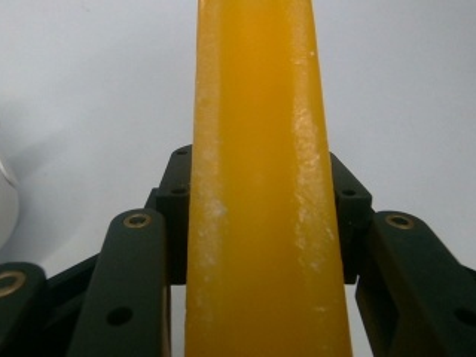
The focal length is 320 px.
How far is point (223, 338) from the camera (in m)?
0.065
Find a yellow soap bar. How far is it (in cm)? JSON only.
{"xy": [267, 310], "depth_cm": 6.6}
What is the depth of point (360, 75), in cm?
25.9
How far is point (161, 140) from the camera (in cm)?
23.1
